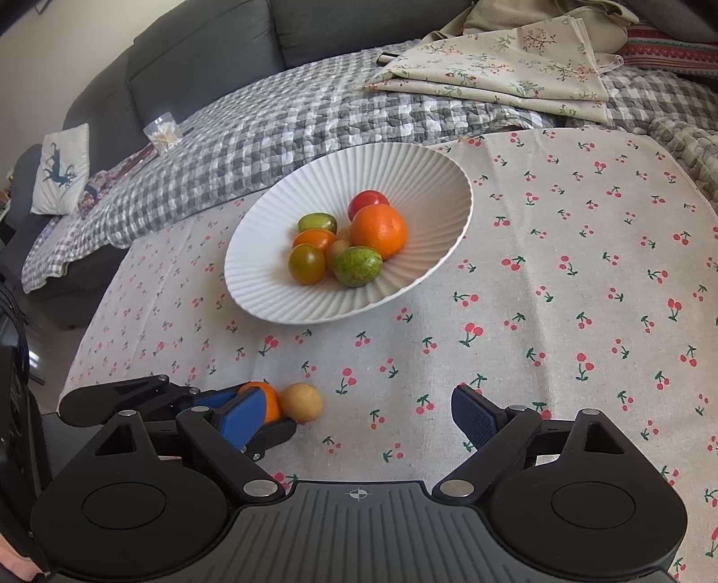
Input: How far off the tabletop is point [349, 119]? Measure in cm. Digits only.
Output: 4.5
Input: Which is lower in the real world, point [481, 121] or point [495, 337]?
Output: point [495, 337]
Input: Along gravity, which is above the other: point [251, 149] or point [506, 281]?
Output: point [251, 149]
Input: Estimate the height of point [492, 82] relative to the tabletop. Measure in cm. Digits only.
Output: 5.6
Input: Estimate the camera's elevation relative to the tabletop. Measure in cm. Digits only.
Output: 19.0
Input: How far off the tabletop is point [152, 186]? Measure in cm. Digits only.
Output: 6.3
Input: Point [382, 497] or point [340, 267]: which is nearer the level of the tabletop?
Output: point [340, 267]
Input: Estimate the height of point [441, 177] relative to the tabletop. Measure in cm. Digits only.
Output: 3.2
